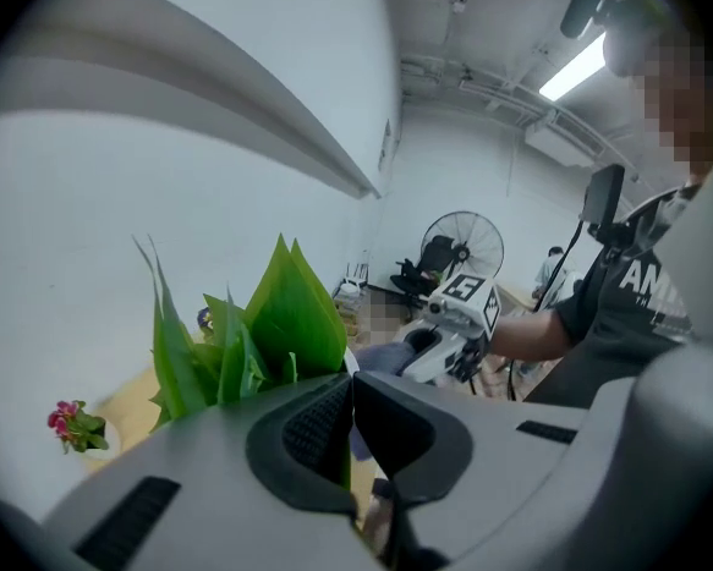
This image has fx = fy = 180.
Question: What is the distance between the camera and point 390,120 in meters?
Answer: approximately 1.61 m

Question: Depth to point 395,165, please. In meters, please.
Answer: approximately 2.40 m

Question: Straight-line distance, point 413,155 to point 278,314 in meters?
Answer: approximately 3.05 m

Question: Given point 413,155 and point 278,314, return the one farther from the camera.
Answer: point 413,155

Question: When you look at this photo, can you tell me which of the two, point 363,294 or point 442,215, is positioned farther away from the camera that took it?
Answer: point 442,215

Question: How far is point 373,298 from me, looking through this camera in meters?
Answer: approximately 2.64 m

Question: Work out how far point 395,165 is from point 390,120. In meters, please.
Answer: approximately 0.82 m

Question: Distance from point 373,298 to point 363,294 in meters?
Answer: approximately 0.62 m

